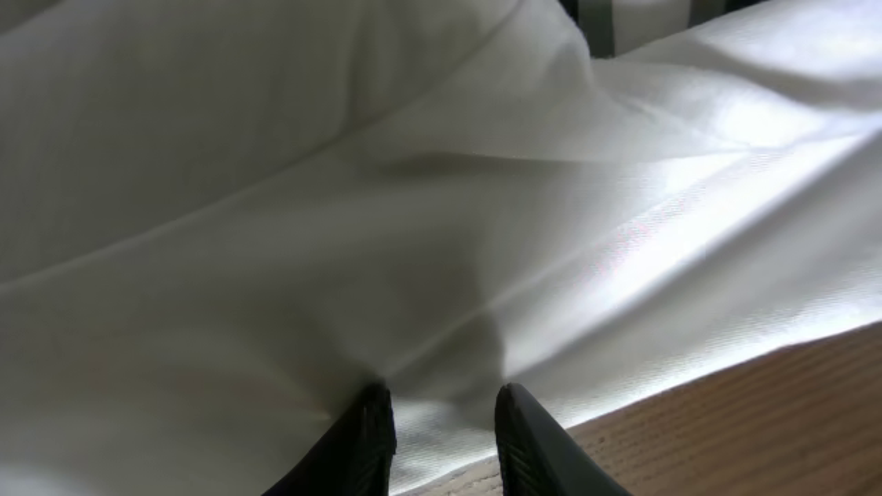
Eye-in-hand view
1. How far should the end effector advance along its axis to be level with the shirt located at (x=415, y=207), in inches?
0.4 inches
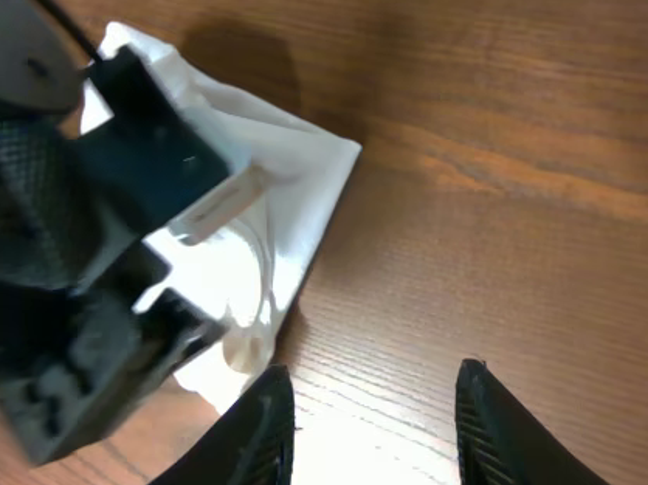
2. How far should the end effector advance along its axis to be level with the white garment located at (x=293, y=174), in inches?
10.1 inches
